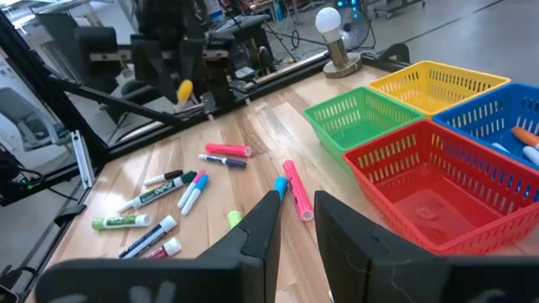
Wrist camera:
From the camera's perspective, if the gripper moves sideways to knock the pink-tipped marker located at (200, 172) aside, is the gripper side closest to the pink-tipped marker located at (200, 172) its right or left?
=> Left.
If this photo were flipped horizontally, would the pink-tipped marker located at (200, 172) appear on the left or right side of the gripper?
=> Right.
